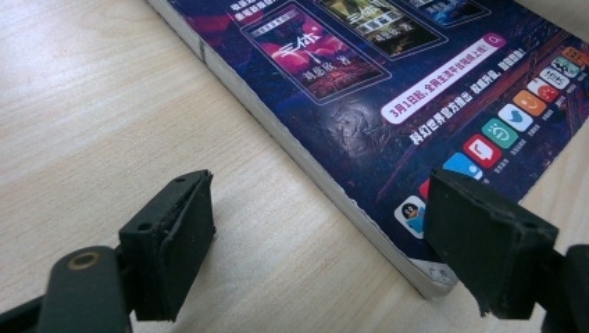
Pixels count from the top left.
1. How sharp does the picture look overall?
It is somewhat soft and grainy, though the larger shapes are still clear.
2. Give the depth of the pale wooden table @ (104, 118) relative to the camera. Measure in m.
0.122
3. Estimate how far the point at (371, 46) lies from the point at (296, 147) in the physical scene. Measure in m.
0.072
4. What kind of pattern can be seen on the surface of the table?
Light wood grain
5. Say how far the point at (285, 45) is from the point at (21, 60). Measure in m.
0.116
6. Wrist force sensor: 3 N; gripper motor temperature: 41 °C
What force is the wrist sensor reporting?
The wrist force sensor reports 3 N.
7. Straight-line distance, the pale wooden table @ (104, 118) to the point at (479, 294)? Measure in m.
0.140
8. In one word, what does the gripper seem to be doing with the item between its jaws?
Grasping
